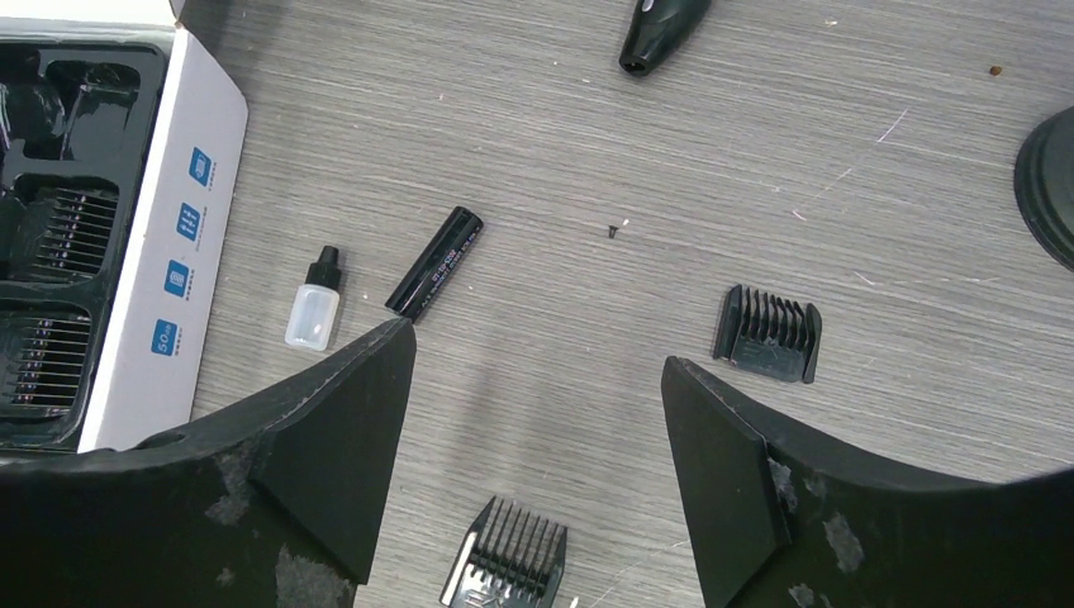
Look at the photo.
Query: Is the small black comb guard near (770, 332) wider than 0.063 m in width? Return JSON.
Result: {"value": false}
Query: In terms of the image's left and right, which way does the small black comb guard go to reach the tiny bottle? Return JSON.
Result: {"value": "left"}
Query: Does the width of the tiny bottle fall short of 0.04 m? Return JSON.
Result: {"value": true}
